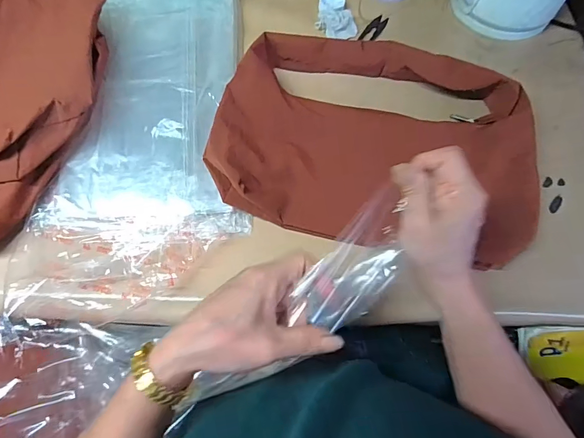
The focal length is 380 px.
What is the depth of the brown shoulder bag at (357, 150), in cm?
47.7
